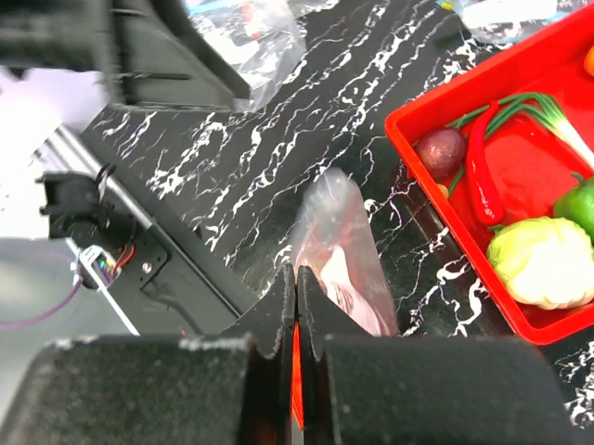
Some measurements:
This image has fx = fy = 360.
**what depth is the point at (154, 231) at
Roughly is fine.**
Its depth is about 58 centimetres.

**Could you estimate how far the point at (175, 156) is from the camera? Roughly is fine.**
Maybe 61 centimetres.

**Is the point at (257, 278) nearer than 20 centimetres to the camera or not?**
No.

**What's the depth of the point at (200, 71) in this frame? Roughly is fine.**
Somewhere near 25 centimetres.

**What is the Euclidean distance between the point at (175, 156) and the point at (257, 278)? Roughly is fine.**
Approximately 27 centimetres.

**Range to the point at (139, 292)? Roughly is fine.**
Maybe 55 centimetres.

